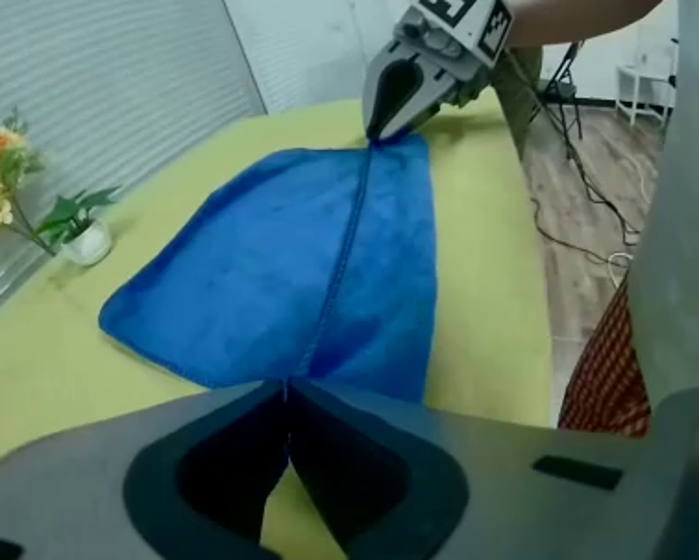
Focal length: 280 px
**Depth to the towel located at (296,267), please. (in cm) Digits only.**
19.2

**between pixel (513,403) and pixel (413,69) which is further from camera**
pixel (413,69)

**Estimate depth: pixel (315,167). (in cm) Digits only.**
28.6

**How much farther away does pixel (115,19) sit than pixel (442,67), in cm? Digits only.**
4.3

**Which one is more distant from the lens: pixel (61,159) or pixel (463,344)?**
pixel (61,159)

